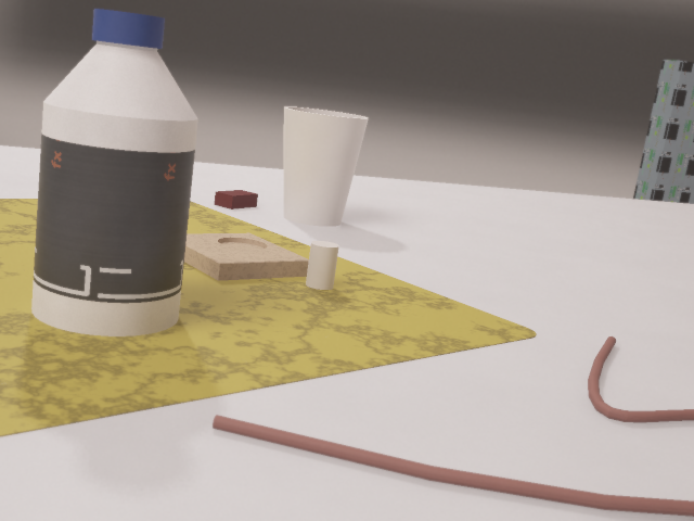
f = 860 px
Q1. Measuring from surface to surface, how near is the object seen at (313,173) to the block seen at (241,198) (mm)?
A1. 30 mm

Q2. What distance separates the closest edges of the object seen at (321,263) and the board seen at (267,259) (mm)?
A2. 12 mm

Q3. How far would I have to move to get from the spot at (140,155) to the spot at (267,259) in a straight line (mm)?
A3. 159 mm

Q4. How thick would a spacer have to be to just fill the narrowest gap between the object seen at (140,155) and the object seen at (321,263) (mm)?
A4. 98 mm

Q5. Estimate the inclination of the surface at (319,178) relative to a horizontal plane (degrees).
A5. 83 deg

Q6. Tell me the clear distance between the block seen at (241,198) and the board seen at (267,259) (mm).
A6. 139 mm

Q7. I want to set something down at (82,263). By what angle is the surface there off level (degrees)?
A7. 90 deg

